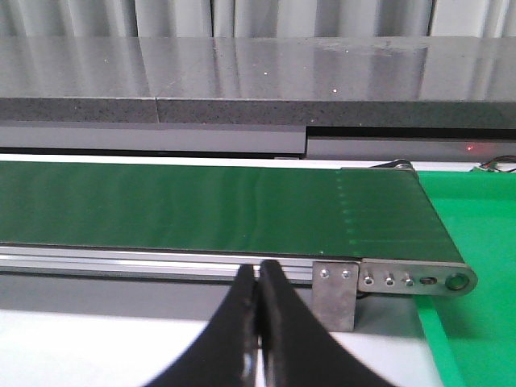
Input: Question for the scene: gripper goes 0.2 m ahead in its facing direction — is the metal bracket still beyond it? (yes/no)
Output: No
Input: Find how much the metal bracket is above or below the end effector axis, per the wrist camera.
Output: In the wrist view, the vertical jog that puts the tool tip in line with the metal bracket is 0.114 m down.
Input: For alignment with the metal bracket, would you move the gripper left or right?
Output: In the photo, the metal bracket is found to the right of the gripper.
